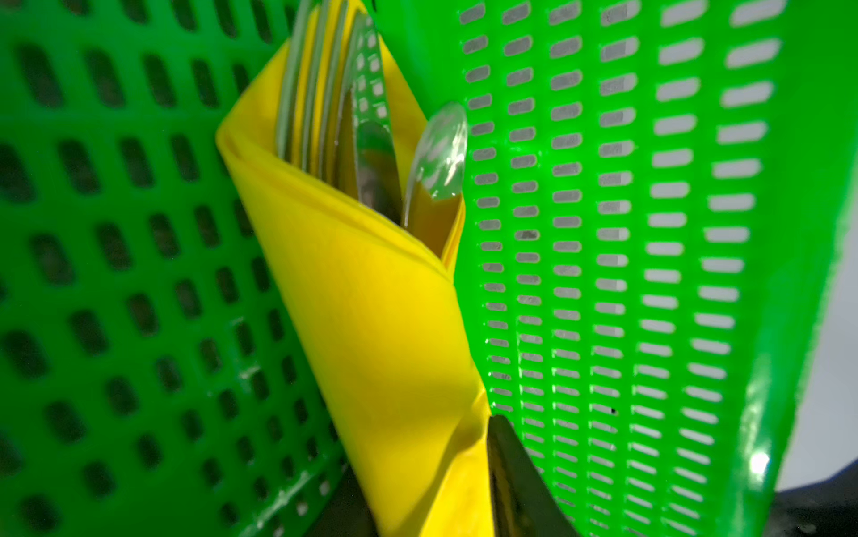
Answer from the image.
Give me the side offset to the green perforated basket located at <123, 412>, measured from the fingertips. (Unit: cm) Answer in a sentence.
The lateral shift required before the jaws line up with the green perforated basket located at <123, 412> is 5.6 centimetres left.
